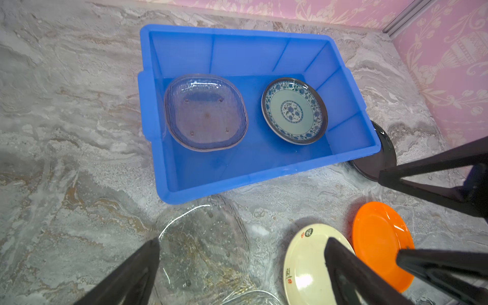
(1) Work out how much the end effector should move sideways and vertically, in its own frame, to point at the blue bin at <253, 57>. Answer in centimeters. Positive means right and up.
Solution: (2.3, 8.7)
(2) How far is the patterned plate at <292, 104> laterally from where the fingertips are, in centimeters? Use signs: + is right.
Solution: 11.2
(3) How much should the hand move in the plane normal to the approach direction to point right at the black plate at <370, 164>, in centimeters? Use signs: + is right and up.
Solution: (30.1, -12.2)
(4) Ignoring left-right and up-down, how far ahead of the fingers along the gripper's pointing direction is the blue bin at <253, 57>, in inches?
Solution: 12.7
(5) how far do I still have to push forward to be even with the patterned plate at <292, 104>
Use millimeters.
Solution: 322
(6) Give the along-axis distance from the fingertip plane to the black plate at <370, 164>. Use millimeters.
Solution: 281
